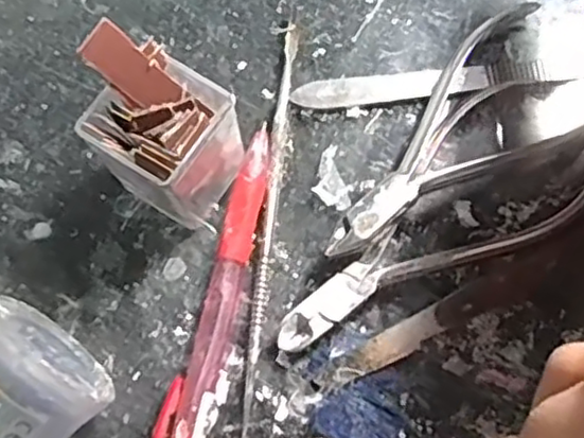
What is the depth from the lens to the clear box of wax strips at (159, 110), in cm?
22.1
